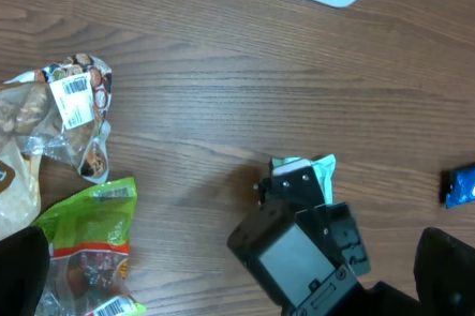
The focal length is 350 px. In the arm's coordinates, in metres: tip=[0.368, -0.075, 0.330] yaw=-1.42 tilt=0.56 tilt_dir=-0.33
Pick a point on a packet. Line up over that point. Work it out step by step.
Packet: pixel (83, 224)
Where the gripper would land: (147, 161)
Error right in the image ≈ -0.068 m
Error up in the image ≈ -0.064 m
Image right, in the arm's axes = (cos(yaw), sin(yaw)) = (cos(-1.42), sin(-1.42)) = (0.150, -0.989)
Image up, in the arm's axes = (-sin(yaw), cos(yaw)) = (0.989, 0.150)
Move = error right · image right + error up · image up = -0.068 · (0.150, -0.989) + (-0.064) · (0.989, 0.150) = (-0.073, 0.058) m
Target = tip + move = (0.368, -0.075) + (-0.073, 0.058) = (0.295, -0.017) m
Distance to move = √((-0.073)² + 0.058²) = 0.093 m
Lined up before moving (within 0.02 m)? 0.093 ≥ 0.02, so no
